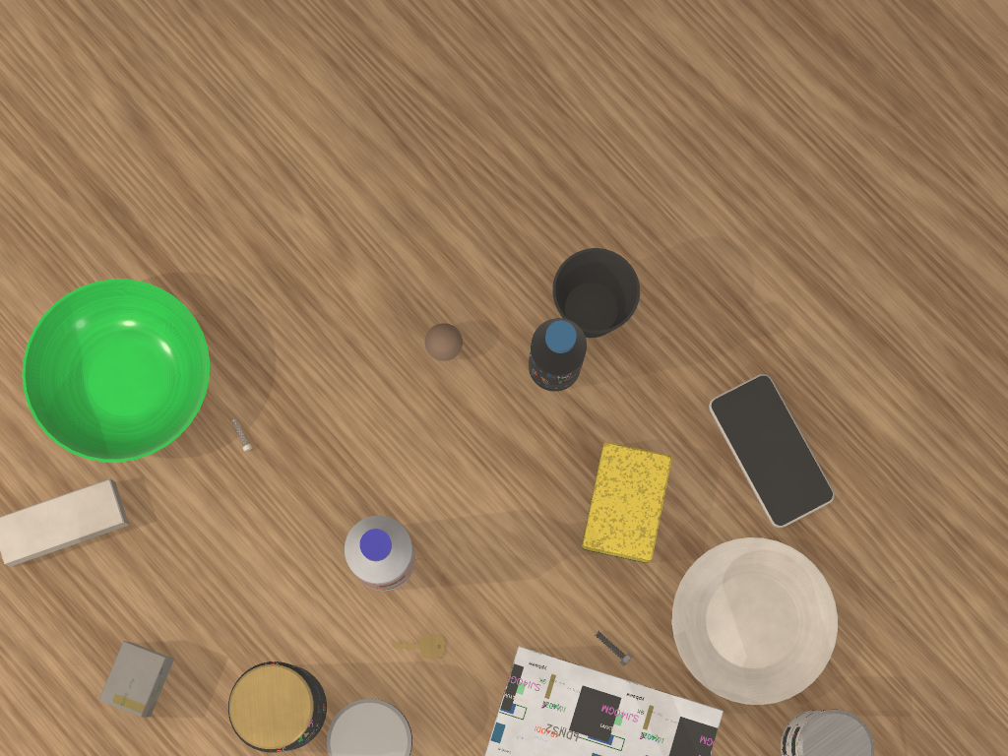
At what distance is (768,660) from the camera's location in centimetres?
184.7

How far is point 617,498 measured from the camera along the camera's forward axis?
72.48 inches

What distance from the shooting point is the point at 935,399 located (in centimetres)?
190.5

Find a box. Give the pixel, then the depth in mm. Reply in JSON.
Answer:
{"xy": [136, 679], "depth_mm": 1787}

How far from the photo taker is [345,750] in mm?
1794

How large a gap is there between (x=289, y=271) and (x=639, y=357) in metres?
0.383

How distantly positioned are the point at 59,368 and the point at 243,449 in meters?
0.210

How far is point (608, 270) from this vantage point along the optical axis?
6.166 ft

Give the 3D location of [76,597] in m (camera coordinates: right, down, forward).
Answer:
(-0.440, 0.225, 1.853)

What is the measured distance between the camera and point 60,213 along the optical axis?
1929 millimetres

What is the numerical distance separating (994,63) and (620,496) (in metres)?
0.641

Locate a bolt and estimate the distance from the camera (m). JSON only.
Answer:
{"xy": [614, 649], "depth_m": 1.841}

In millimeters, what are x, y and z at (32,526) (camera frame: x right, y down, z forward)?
(-480, 151, 1836)

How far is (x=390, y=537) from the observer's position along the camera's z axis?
173.3 centimetres

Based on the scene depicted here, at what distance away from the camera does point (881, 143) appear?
6.422 feet

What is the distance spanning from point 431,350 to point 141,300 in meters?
0.308
